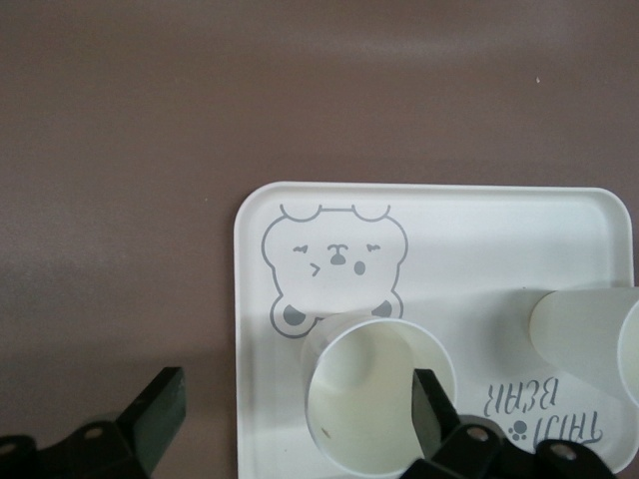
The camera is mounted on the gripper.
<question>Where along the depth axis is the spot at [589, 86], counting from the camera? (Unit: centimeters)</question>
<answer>32 cm</answer>
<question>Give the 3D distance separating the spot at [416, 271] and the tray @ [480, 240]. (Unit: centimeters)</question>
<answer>6 cm</answer>
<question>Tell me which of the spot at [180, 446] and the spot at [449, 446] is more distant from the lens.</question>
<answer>The spot at [180, 446]</answer>
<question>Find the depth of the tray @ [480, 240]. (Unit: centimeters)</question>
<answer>29 cm</answer>
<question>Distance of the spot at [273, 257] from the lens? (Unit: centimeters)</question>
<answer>26 cm</answer>
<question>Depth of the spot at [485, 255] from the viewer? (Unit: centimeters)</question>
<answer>29 cm</answer>
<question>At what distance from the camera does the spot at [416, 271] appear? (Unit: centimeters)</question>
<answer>28 cm</answer>
